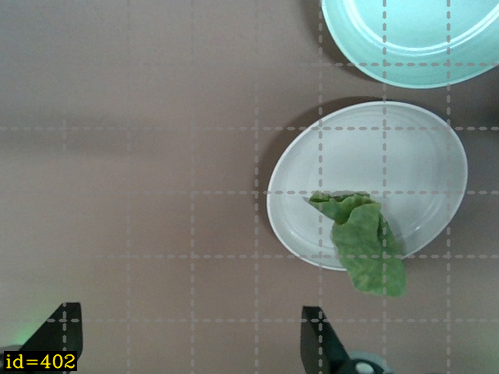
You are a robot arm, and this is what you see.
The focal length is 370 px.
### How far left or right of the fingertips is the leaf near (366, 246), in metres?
right by 0.173

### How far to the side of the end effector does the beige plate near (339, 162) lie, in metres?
right by 0.138

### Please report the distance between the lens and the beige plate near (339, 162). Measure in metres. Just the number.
0.384

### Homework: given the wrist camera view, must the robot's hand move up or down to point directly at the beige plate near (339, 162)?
up

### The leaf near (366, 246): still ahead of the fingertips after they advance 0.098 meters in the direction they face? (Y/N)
Y

